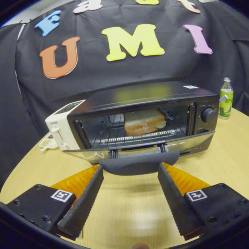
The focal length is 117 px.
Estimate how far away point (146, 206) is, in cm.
17.2
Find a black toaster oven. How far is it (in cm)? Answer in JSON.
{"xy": [150, 96], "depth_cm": 24.2}
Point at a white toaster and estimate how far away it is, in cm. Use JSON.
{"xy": [61, 126], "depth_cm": 32.1}
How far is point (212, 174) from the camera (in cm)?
19.9
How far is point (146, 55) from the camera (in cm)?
56.7
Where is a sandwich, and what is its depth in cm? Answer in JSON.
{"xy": [144, 122], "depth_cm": 31.9}
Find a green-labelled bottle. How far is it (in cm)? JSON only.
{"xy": [228, 100], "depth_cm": 33.9}
